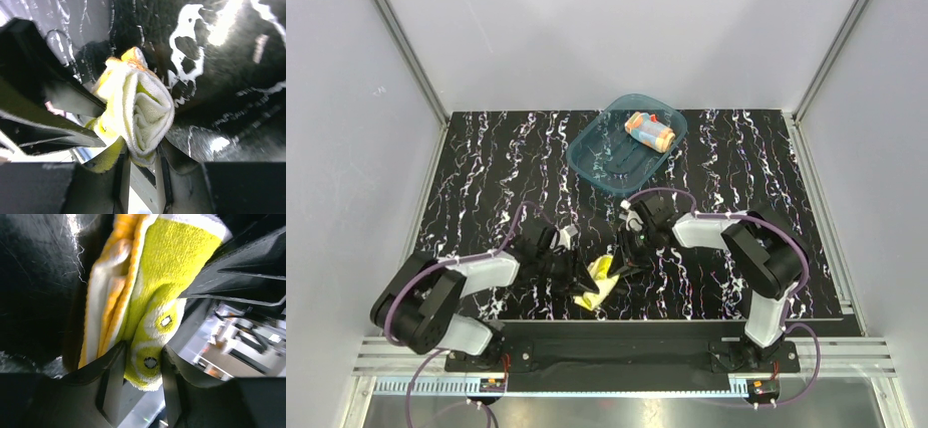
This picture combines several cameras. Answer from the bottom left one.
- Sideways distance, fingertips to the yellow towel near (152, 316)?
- right 0.7 cm
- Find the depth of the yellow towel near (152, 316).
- 11.2 cm
